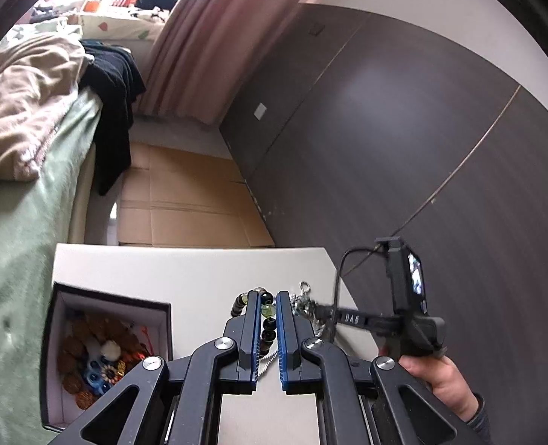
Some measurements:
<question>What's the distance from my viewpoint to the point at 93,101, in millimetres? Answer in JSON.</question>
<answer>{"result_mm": 402}</answer>
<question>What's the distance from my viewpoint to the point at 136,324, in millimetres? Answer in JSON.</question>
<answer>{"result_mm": 170}</answer>
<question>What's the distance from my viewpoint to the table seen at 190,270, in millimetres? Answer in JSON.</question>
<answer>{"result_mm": 265}</answer>
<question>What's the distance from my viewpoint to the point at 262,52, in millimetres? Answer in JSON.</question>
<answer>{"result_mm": 1236}</answer>
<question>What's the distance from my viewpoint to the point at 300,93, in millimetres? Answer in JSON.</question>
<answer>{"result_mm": 1026}</answer>
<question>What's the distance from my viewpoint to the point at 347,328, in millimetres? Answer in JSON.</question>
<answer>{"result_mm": 334}</answer>
